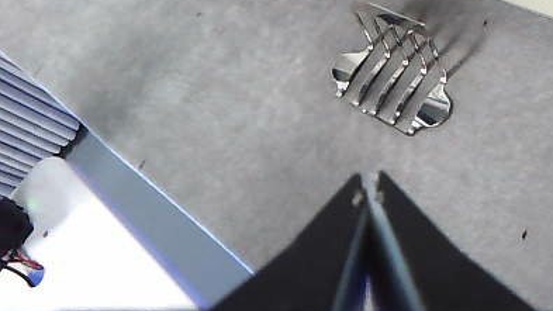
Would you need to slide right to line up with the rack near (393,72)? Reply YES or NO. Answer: YES
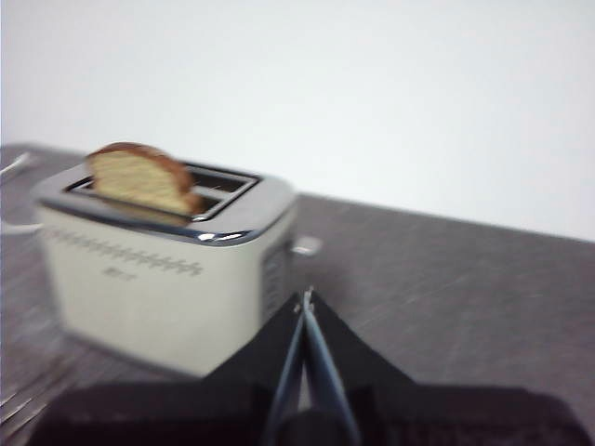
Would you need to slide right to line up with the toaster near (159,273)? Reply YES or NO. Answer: NO
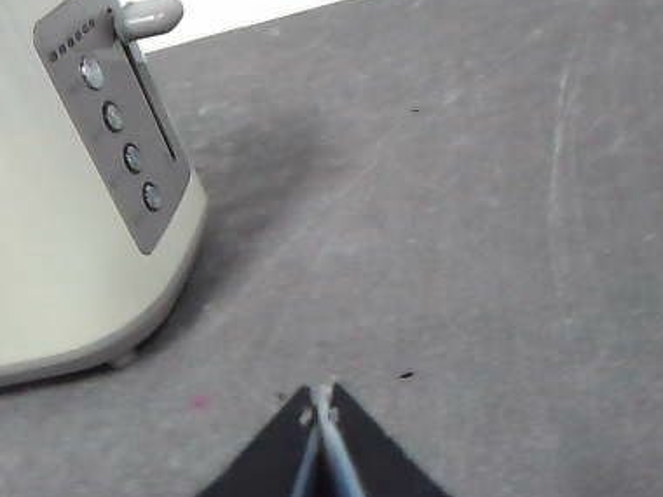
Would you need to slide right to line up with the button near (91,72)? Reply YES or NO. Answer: NO
